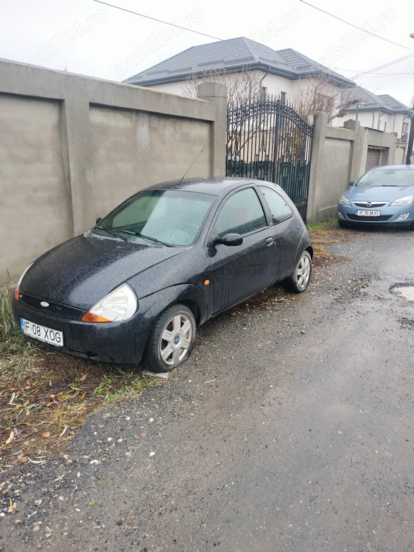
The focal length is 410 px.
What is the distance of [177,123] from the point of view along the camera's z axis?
6.97m

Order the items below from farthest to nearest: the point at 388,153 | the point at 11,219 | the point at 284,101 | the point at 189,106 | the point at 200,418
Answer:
the point at 388,153, the point at 284,101, the point at 189,106, the point at 11,219, the point at 200,418

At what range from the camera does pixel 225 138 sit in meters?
7.98

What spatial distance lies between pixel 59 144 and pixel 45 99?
53 centimetres

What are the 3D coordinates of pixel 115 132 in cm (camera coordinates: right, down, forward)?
(-132, -207, 594)

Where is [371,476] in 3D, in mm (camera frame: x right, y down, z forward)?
(1026, 1250, 2566)

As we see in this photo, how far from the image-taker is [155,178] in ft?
22.1

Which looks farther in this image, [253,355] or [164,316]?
[253,355]

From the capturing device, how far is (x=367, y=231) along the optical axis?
11.0 m

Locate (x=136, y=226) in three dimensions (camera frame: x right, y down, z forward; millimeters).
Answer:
(-735, -514, 4324)

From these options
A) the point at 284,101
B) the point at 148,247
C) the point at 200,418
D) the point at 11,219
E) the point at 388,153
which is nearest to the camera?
the point at 200,418

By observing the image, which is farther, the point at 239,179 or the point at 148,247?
the point at 239,179

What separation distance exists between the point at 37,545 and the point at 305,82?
95.7 feet

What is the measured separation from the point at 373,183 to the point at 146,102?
7788 millimetres

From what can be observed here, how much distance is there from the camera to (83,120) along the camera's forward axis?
5.42 metres

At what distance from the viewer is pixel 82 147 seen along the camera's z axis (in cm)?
545

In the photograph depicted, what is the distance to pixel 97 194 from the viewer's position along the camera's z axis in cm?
586

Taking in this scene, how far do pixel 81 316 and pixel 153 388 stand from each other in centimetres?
86

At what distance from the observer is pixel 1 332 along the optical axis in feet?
14.0

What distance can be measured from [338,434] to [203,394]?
3.56ft

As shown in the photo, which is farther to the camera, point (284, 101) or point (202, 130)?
point (284, 101)

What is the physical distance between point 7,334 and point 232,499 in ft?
9.72

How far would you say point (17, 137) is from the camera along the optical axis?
482 cm
